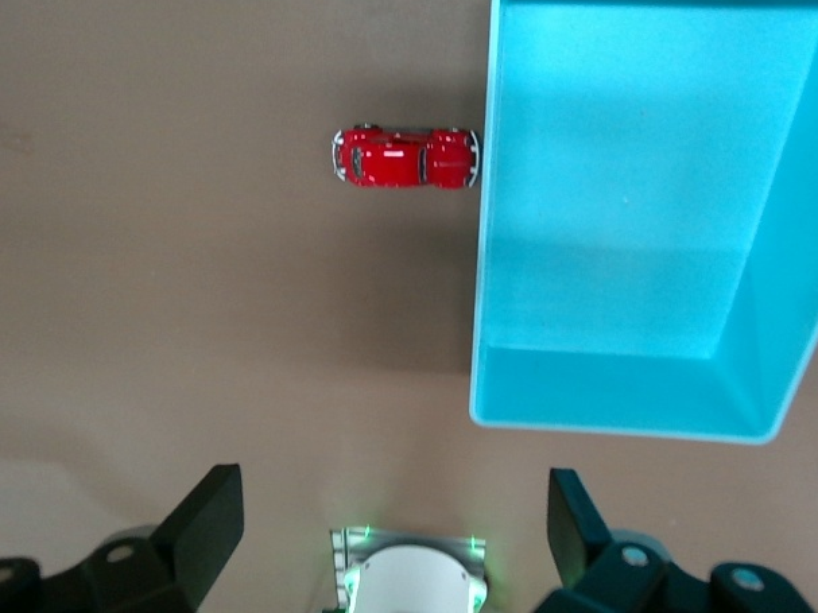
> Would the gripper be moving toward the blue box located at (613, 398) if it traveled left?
no
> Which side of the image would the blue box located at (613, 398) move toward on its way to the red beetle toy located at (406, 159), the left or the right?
left
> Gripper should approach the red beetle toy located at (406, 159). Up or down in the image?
up
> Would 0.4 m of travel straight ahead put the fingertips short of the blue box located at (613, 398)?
no
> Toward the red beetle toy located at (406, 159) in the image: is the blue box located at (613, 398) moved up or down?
up
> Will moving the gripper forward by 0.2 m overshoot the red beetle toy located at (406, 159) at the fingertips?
no
